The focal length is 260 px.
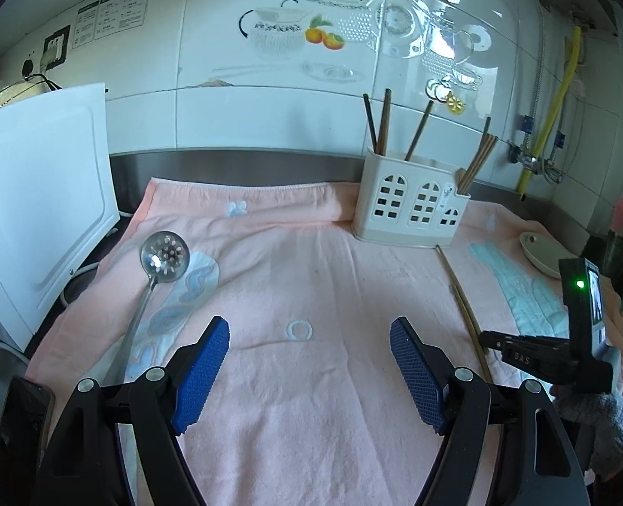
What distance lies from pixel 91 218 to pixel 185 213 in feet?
0.537

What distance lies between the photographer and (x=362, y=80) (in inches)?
14.49

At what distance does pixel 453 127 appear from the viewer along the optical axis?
42.6 cm

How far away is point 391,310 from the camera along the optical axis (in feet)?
0.983

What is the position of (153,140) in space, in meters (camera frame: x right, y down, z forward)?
(-0.280, -0.199, 0.379)

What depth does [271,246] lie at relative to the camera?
37.4 centimetres

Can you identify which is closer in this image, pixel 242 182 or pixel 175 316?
pixel 175 316

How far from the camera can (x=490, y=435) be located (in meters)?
0.163

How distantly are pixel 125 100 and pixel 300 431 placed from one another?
1.768 ft

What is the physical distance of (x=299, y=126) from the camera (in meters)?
0.407

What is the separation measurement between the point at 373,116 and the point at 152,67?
1.300 feet

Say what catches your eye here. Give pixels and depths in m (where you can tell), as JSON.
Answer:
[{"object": "chopsticks", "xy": [464, 301], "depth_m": 0.324}, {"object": "slotted metal ladle", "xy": [165, 256], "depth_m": 0.284}, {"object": "grey sleeve", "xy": [599, 421]}]

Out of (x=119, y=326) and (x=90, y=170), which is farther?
(x=90, y=170)

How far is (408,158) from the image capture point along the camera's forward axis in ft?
1.165

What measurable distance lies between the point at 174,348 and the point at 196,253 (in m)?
0.159

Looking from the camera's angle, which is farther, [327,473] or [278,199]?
[278,199]

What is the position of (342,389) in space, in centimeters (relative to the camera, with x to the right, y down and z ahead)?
(2.7, 12.0, 20.9)

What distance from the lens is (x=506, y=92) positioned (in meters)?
0.376
